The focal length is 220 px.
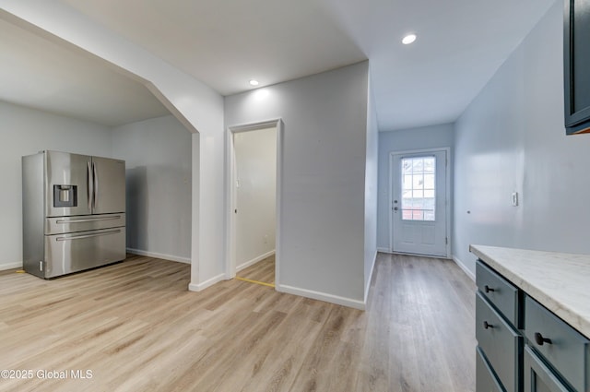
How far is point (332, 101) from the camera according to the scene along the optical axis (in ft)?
8.07

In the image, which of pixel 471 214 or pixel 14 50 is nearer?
pixel 14 50

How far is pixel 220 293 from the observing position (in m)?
2.66

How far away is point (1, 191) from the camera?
11.1 ft

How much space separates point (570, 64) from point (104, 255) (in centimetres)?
528

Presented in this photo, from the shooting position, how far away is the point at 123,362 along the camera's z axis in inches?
61.4

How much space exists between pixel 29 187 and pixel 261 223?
3511 mm

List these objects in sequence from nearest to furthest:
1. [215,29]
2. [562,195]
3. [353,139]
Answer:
[562,195], [215,29], [353,139]

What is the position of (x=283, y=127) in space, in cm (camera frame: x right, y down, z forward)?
(-14, -84, 271)

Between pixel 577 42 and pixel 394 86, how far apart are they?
89.4 inches

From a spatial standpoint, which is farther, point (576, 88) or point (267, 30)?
point (267, 30)

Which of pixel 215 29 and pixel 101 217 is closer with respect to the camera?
pixel 215 29

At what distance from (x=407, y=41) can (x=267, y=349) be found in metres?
2.94

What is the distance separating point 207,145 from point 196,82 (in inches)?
30.3

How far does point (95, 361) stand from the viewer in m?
1.57

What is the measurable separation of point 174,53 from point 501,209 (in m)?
3.83

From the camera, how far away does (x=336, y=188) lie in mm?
2447

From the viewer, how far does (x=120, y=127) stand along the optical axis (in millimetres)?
4547

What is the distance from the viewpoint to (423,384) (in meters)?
1.40

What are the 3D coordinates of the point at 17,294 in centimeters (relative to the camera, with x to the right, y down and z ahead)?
(-324, 115, 256)

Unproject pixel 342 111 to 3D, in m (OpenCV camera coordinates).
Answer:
(0.52, -0.93, 2.41)

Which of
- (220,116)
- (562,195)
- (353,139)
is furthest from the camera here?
(220,116)

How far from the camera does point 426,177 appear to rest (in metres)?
4.47
